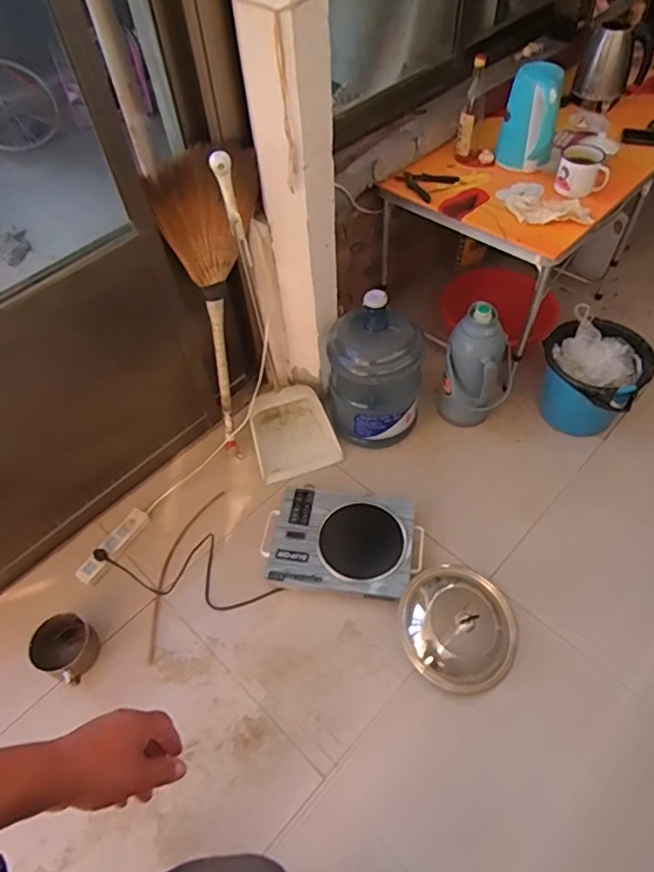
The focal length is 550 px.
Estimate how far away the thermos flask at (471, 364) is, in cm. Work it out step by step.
Endpoints: (485, 301), (468, 427)
Real size ≈ 35.0 cm
Size in pixels = √((485 - 468)² + (427 - 301)²) = 127 px
Depth = focal length · real size / size in pixels = 550 · 35.0 / 127 = 151.6 cm
